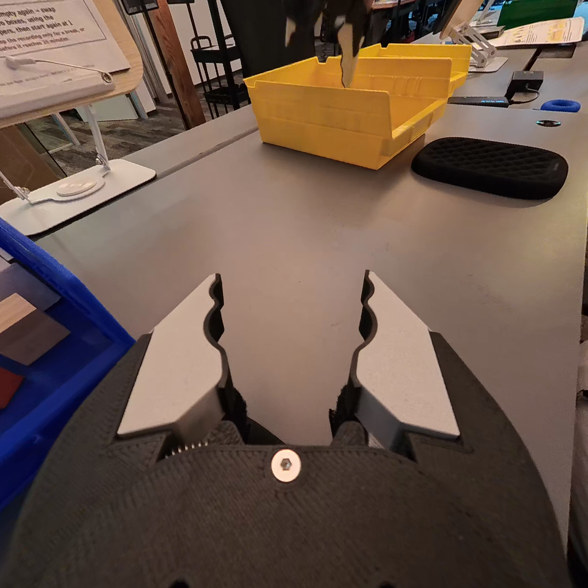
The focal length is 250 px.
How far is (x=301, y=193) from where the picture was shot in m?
0.369

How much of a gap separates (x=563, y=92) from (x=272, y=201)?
2.850ft

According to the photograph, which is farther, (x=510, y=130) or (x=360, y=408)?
(x=510, y=130)

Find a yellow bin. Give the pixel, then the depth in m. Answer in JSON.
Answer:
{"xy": [334, 127], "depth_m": 0.385}

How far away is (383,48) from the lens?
763 mm

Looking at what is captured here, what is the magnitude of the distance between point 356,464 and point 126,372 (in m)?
0.069

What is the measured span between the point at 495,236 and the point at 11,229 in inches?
16.88

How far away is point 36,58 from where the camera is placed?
0.972 ft

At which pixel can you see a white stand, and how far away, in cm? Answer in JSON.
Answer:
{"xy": [63, 190], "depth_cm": 41.5}

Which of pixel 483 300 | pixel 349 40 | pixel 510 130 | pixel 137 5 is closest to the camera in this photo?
pixel 483 300

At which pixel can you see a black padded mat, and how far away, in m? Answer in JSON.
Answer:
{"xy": [490, 167], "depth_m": 0.332}

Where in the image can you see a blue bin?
[63,318]

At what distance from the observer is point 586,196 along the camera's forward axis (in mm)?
303

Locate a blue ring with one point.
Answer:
[561, 105]

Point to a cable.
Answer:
(537, 95)

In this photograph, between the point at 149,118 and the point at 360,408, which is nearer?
the point at 360,408

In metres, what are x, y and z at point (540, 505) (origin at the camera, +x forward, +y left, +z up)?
(0.048, -0.048, -0.041)

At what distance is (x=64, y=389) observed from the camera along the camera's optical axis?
0.478 ft

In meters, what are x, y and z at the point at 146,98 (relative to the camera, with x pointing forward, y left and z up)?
(3.356, 2.006, 2.656)

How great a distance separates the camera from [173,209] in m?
0.371

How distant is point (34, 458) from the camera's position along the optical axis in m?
0.138

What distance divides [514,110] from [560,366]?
60.2cm

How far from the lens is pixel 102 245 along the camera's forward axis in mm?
326
